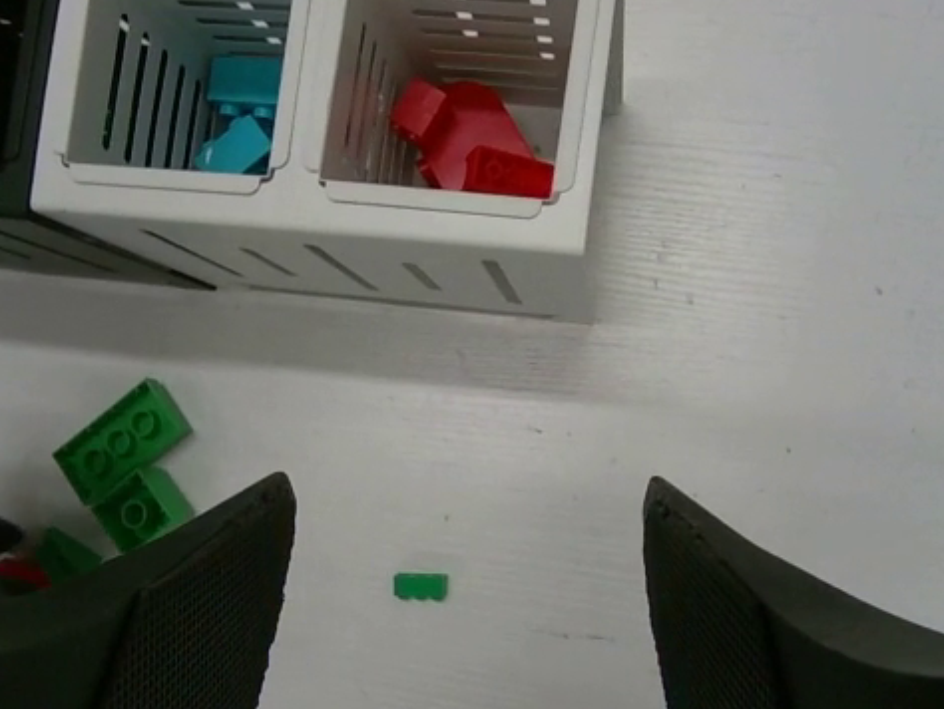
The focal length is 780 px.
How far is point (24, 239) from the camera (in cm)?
30.5
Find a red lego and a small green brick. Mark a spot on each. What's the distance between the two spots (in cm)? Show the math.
Red lego: at (461, 118), depth ≈ 31.7 cm
Small green brick: at (142, 427), depth ≈ 38.5 cm
Difference across the image ≈ 20.5 cm
Depth difference = 38.5 - 31.7 = 6.8 cm
Distance = √(difference across the image² + depth difference²) = √(20.5² + 6.8²) = 21.6 cm
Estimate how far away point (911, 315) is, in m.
0.342
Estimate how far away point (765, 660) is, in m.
0.081
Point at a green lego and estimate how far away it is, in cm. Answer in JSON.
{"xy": [425, 586], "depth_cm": 36.1}
